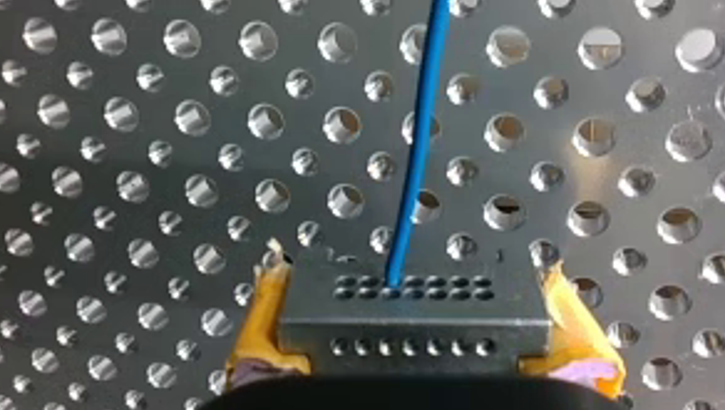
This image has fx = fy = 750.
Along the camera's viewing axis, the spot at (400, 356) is 4.7 inches out.
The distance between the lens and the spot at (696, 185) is 6.5 inches.
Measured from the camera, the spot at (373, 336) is 4.6 inches away.
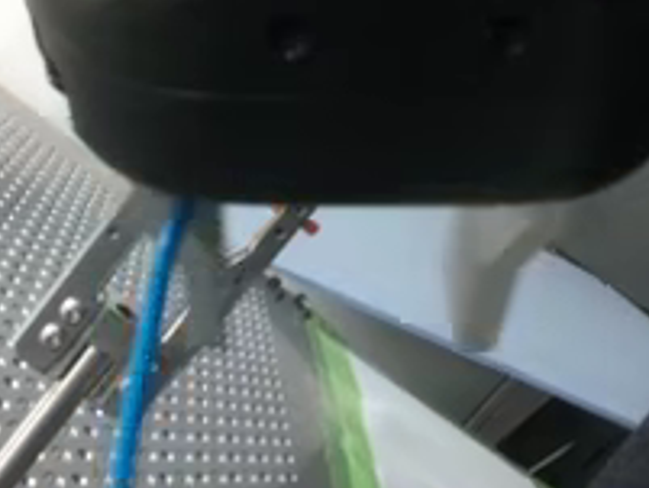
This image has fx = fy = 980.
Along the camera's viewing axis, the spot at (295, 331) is 30.7 inches out.
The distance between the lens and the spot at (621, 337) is 46.7 inches.
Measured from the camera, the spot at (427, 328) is 34.6 inches away.
